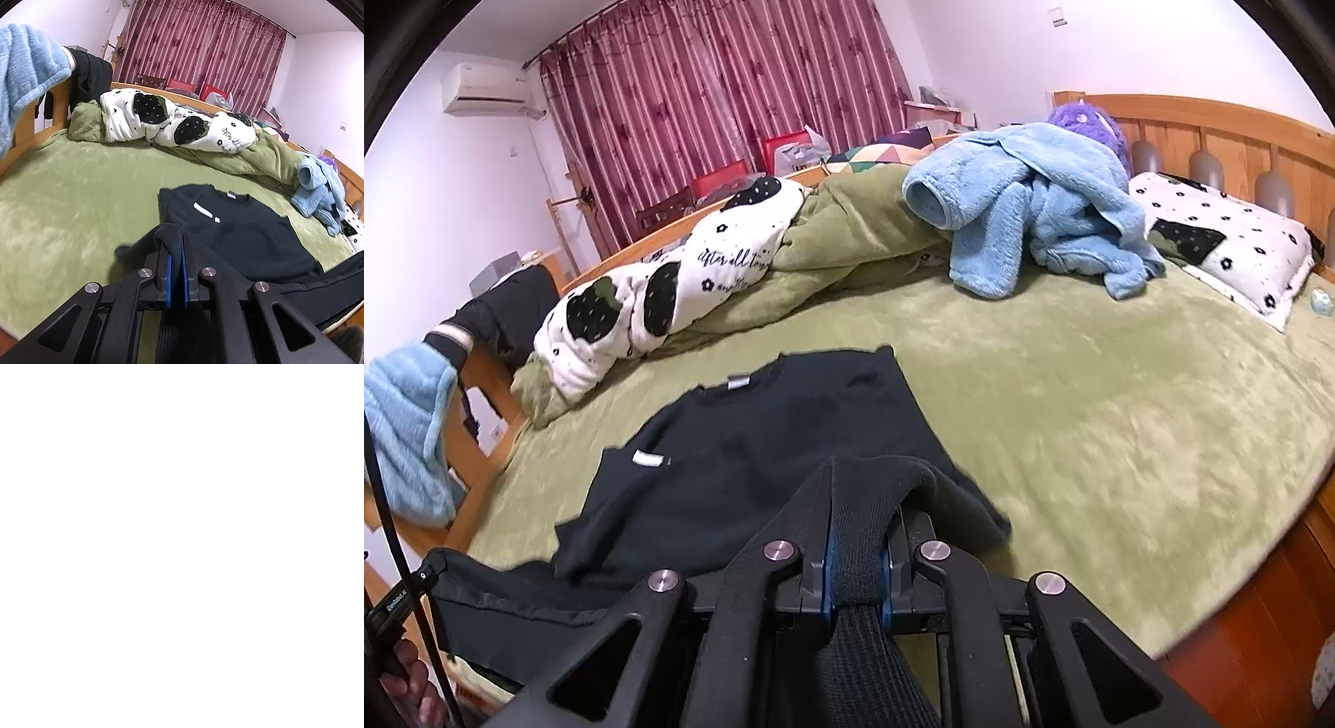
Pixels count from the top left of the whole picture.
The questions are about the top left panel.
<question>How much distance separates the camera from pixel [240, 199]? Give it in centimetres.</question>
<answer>Maybe 58.9 cm.</answer>
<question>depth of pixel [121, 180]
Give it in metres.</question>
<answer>Around 0.489 m.</answer>
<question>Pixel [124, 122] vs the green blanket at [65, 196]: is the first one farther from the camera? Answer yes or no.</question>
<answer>yes</answer>
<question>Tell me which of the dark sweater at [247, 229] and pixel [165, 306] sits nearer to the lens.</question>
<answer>Pixel [165, 306] is closer.</answer>
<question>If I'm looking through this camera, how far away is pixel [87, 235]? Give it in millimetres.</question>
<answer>About 290 mm.</answer>
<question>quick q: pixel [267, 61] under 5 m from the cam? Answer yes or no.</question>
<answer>yes</answer>
